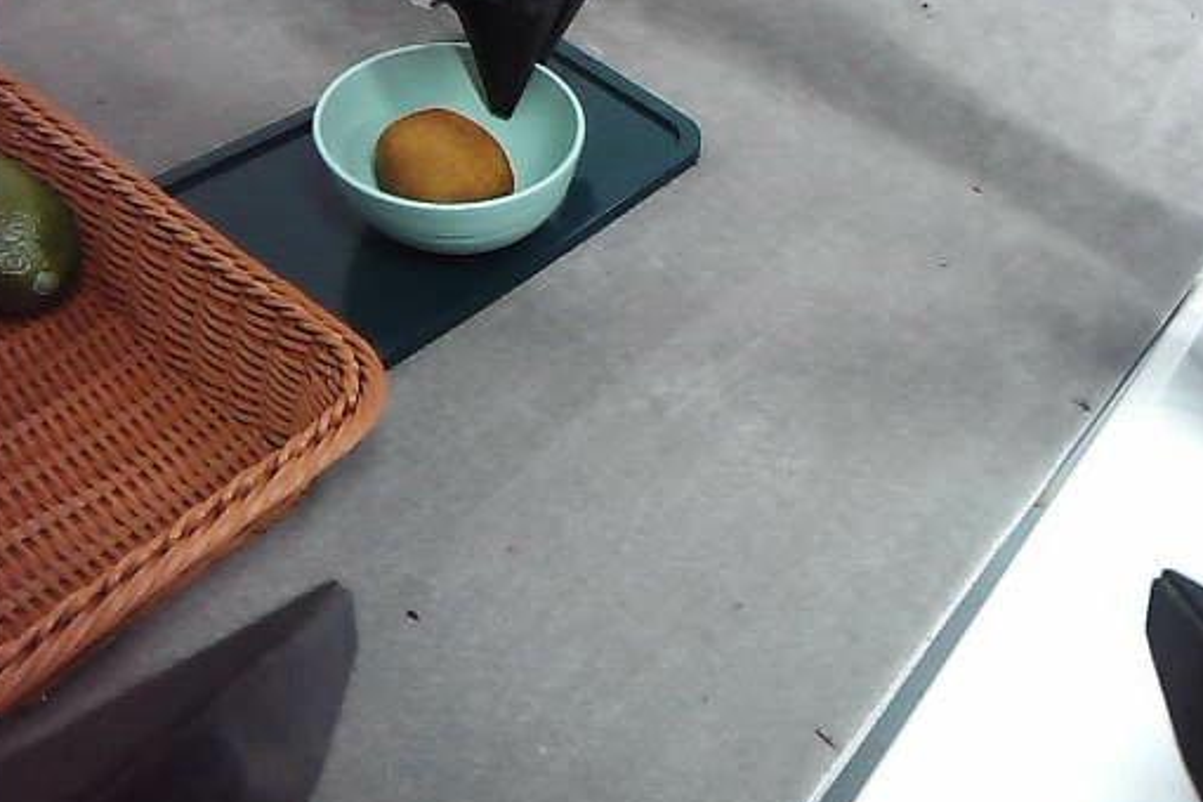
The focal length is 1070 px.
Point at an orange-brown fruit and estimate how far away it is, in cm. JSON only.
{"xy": [444, 154], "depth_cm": 49.9}
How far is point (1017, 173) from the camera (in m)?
0.638
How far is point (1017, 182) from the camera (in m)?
0.632
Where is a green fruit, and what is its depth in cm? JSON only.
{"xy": [27, 237], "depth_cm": 42.0}
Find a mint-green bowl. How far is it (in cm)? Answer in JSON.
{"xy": [456, 227], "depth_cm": 48.6}
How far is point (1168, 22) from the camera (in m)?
0.790
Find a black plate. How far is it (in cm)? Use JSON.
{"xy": [314, 241], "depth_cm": 51.3}
